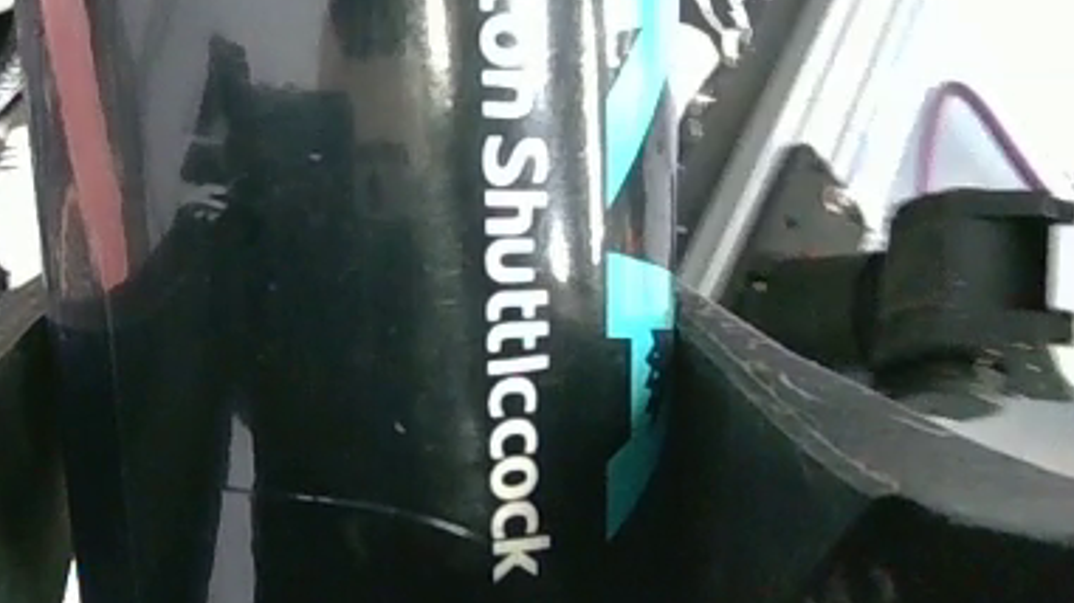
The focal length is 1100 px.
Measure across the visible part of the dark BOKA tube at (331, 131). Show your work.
Physical span ≈ 5.8 cm
Edges: (38, 160), (666, 98)
Span in pixels = √((666 − 38)² + (160 − 98)²) = 631 px
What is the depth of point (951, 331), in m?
0.42
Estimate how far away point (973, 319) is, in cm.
42.1
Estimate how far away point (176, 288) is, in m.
0.10
